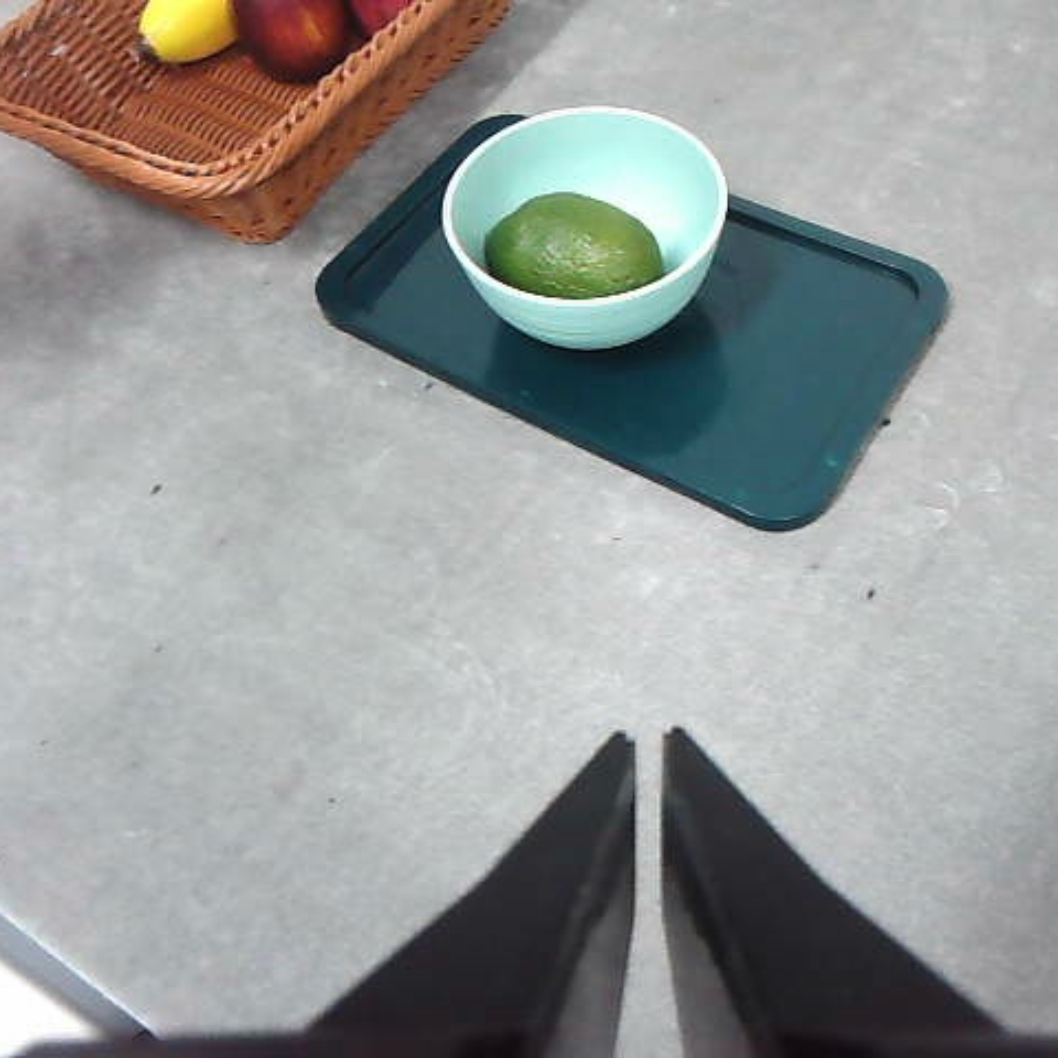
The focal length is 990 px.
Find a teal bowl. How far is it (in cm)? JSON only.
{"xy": [633, 159], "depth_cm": 45.4}
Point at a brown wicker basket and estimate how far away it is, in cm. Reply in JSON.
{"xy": [49, 87], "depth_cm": 51.3}
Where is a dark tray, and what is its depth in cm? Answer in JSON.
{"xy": [746, 406], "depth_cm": 43.0}
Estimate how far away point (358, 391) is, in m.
0.446
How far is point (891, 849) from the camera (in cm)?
33.4
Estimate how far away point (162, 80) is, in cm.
55.0
